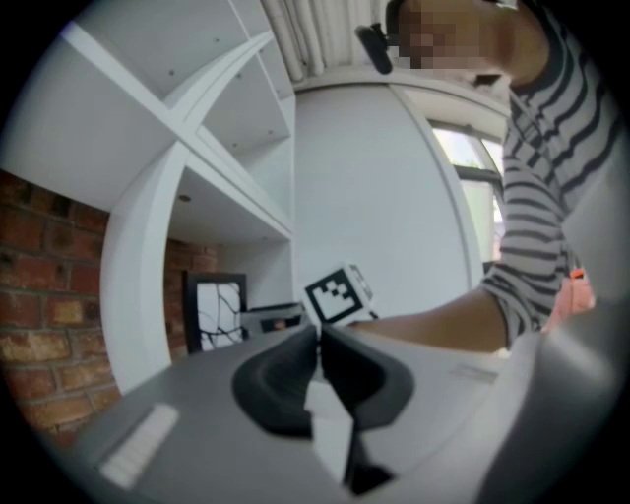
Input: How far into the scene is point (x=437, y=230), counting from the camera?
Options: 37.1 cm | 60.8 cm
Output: 60.8 cm
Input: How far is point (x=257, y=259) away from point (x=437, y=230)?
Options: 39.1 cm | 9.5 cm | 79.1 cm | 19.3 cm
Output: 79.1 cm
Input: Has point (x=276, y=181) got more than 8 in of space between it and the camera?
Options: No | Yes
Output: Yes
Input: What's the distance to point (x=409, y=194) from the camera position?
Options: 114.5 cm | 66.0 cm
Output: 66.0 cm
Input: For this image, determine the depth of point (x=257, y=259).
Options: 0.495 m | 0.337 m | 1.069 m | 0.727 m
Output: 0.337 m
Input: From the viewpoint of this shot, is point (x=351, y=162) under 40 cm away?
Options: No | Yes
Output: No
